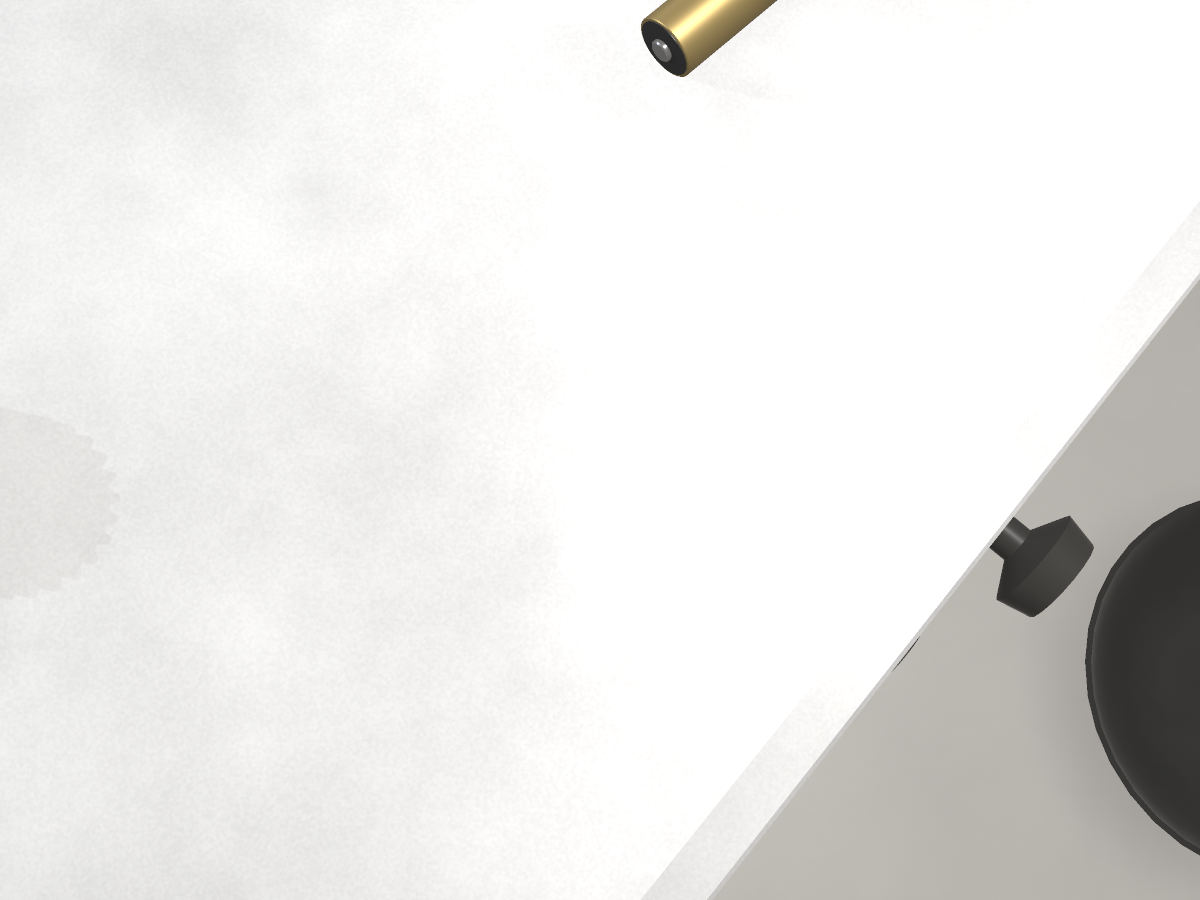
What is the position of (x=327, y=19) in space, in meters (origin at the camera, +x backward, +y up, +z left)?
(-0.311, 0.089, 0.056)

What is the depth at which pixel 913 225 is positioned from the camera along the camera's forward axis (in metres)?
0.308

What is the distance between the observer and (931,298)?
0.304 metres

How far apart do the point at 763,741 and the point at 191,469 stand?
11.9 centimetres

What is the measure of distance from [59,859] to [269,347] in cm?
10.1

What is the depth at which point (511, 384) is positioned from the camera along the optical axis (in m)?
0.293

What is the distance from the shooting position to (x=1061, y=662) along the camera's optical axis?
773mm

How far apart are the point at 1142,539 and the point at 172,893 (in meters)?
0.588

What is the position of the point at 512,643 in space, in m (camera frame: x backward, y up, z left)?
(-0.280, -0.036, 0.016)

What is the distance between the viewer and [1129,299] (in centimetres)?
32.3

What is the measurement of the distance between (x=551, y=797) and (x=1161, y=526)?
55.3cm

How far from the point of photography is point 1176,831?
71.0 cm

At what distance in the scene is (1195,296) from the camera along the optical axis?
2.727ft

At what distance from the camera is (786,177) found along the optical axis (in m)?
0.309

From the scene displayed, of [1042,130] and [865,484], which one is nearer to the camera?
[865,484]

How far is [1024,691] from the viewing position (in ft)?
2.517

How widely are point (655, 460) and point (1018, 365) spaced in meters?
0.077

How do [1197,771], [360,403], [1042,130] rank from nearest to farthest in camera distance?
[360,403] → [1042,130] → [1197,771]

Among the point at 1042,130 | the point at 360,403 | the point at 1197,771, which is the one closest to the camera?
the point at 360,403

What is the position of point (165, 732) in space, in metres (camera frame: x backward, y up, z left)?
(-0.272, -0.051, 0.079)

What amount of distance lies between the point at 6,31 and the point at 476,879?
19.3cm
